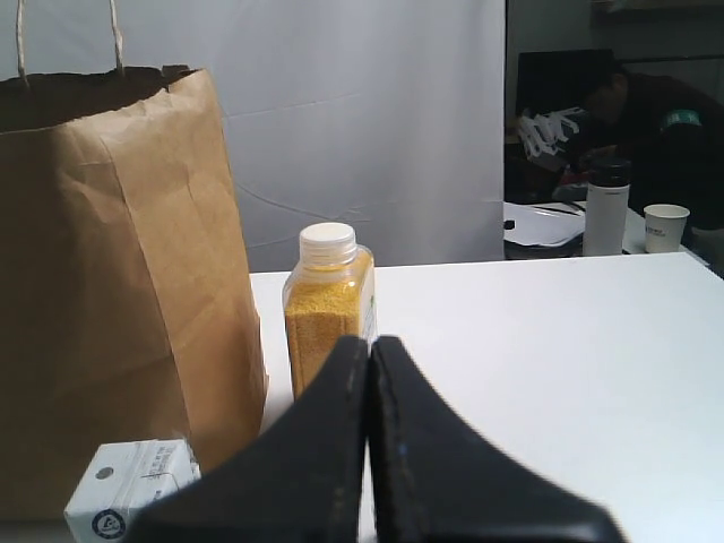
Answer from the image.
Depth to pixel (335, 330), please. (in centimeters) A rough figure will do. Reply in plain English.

The camera is separated from pixel (335, 330) by 38 centimeters.

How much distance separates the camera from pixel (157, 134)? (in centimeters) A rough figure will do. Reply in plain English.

Pixel (157, 134) lies at roughly 31 centimeters from the camera.

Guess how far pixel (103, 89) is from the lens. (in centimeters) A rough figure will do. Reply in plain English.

Pixel (103, 89) sits 40 centimeters from the camera.

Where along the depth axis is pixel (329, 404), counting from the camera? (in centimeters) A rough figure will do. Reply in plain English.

Pixel (329, 404) has a depth from the camera of 9 centimeters.

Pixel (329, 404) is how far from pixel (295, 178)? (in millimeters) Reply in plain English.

Between pixel (295, 178) and pixel (329, 404), the distance is 981 millimeters.

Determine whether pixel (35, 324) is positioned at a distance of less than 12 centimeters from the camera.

no

